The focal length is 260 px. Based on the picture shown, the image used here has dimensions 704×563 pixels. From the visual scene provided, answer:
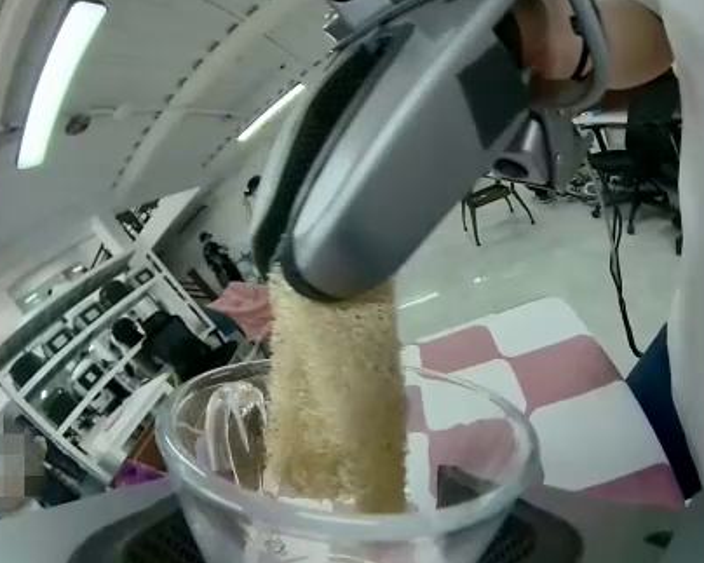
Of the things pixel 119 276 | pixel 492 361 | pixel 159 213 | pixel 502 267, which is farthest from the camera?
pixel 159 213

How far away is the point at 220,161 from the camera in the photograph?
445.8 cm

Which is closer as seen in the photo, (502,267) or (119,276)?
(502,267)

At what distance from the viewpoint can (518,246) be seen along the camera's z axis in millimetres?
2079

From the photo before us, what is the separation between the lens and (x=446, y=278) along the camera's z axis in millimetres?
2223

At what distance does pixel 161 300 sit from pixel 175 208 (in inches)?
103.43

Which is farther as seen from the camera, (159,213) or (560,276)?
(159,213)

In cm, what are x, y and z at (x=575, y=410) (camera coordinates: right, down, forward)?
(18.5, 9.3, 16.0)

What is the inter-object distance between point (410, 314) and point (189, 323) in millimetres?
2639

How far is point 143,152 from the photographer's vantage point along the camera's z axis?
254.4 cm

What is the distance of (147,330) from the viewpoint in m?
2.025

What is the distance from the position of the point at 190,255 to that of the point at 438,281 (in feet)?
16.793

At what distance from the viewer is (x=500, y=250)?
2170mm

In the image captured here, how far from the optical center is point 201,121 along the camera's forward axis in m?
3.065

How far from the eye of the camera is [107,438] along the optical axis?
1.005 metres

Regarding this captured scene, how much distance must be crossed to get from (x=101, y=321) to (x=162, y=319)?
578 mm

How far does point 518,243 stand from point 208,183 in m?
5.230

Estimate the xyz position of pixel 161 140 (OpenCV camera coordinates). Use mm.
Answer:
(-2077, -1705, 2505)

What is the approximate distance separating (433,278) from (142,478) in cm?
237.4

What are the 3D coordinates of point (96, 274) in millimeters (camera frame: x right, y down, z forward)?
(-2497, -213, 1995)

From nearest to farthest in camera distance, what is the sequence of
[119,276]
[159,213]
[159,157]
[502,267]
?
[502,267] → [119,276] → [159,157] → [159,213]

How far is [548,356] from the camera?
21.6 cm

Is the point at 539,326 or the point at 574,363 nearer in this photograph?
the point at 574,363
